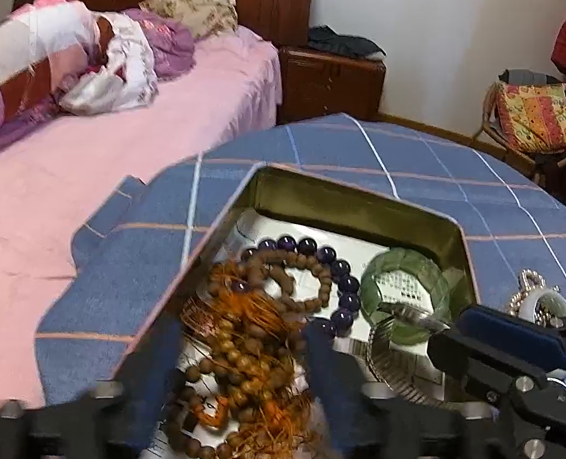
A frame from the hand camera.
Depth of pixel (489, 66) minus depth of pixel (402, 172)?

Approximately 135.7 cm

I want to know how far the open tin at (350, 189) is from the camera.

Approximately 22.4 cm

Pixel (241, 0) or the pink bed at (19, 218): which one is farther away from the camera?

Pixel (241, 0)

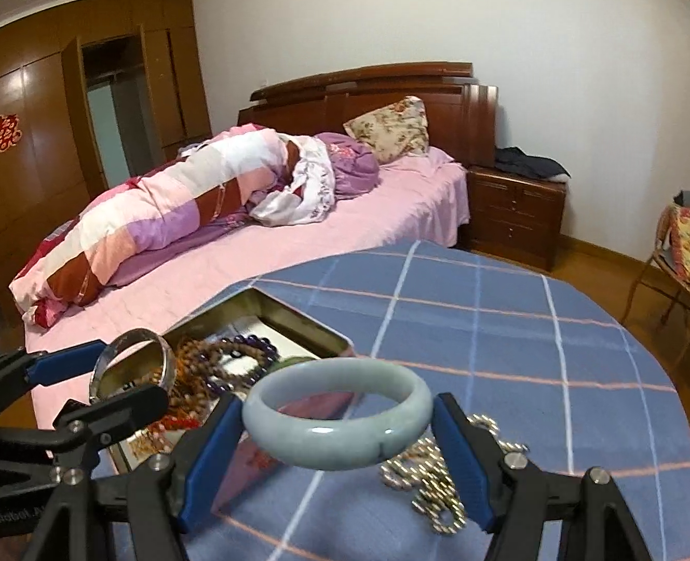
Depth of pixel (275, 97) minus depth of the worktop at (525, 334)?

Approximately 188.8 cm

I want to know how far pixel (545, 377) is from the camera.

Approximately 23.2 cm

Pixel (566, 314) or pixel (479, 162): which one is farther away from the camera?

Pixel (479, 162)

